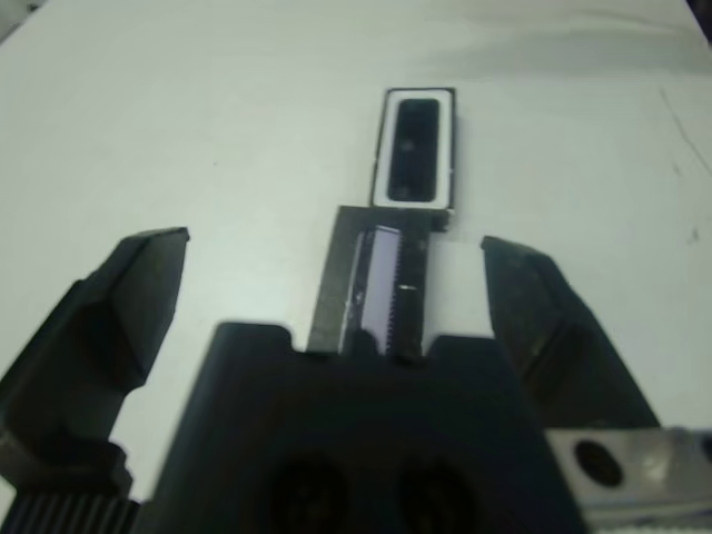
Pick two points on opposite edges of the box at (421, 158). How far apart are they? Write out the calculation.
Actual size ~ 4.8 cm
Edges: (376, 157), (454, 159)
Size in pixels = sqrt((454 - 376)**2 + (159 - 157)**2) = 78 px
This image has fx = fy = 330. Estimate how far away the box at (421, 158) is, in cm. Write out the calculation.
Distance from the camera = focal length * actual size / size in pixels = 330 * 4.8 / 78 = 20.3 cm
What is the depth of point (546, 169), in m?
0.216
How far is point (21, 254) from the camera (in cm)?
24.7
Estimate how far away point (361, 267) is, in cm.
17.2
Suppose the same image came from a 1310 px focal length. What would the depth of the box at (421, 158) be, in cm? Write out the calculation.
Distance from the camera = focal length * actual size / size in pixels = 1310 * 4.8 / 78 = 80.6 cm
